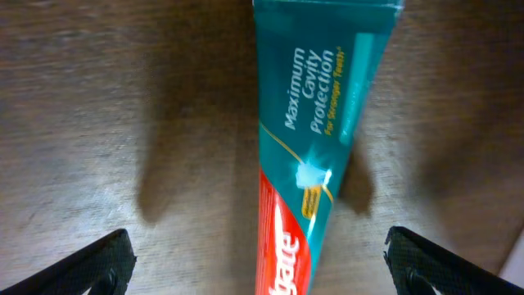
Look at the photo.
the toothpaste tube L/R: right
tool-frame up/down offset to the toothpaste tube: 6.8 cm up
